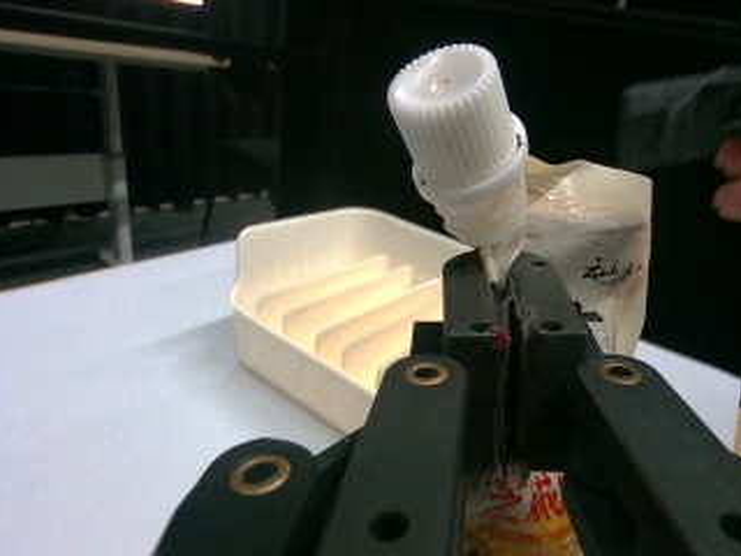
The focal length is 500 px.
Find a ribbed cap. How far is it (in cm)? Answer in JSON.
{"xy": [448, 103], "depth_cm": 7.6}
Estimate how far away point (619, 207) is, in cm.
11.0
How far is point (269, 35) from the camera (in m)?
2.290
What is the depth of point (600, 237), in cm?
10.9
